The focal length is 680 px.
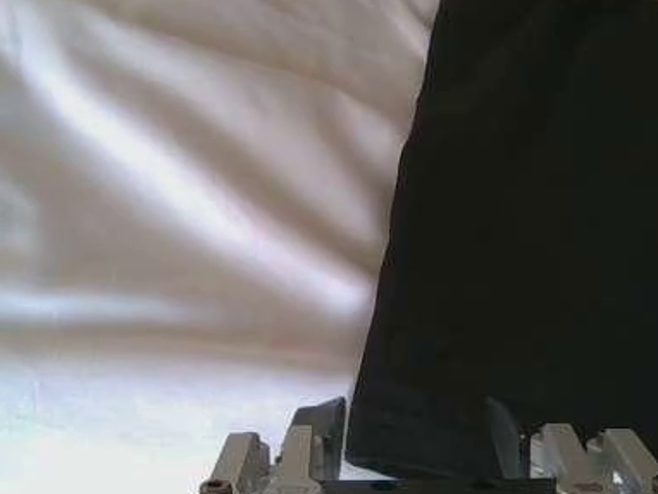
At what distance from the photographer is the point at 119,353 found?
0.756 feet

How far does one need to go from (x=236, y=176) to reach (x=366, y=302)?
75 mm

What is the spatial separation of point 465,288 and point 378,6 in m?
0.199

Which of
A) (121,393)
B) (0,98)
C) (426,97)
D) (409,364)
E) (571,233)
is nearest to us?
(121,393)

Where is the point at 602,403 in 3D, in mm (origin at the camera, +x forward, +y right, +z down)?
(269, 112, 64)

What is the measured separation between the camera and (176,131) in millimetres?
291

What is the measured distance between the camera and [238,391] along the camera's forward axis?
234mm

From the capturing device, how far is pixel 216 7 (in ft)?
1.152

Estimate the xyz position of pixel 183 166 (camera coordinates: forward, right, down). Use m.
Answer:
(0.283, -0.059, -0.033)

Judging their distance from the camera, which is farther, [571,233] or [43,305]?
[571,233]

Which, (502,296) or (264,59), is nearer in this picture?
(502,296)

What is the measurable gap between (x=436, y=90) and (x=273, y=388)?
194mm

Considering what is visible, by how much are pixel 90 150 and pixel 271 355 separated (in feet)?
0.363

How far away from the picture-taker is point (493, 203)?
0.317 m

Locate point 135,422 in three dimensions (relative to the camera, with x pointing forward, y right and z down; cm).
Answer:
(22.1, -6.2, 5.6)

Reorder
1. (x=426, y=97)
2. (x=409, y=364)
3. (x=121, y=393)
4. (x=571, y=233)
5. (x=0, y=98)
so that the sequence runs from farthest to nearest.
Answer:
(x=426, y=97)
(x=571, y=233)
(x=0, y=98)
(x=409, y=364)
(x=121, y=393)

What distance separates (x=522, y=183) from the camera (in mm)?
330

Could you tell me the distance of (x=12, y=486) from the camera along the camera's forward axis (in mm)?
205

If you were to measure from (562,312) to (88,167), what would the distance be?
0.672 feet

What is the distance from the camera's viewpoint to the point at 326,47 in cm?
36.1

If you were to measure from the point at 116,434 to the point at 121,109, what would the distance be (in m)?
0.139

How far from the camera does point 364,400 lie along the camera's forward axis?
0.241m
